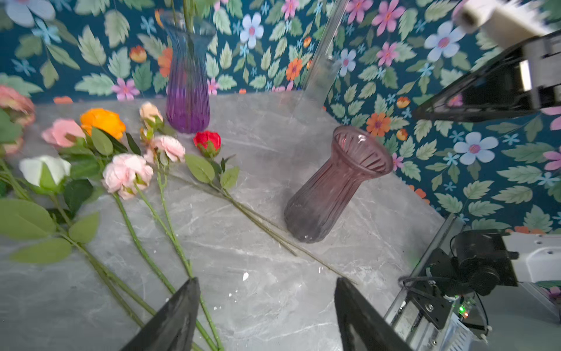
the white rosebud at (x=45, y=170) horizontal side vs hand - left
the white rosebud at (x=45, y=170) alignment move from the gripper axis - left by 35.0 cm, down by 4.0 cm
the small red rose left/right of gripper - left
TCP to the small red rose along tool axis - 38.5 cm
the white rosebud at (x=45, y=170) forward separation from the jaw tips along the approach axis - 22.4 cm
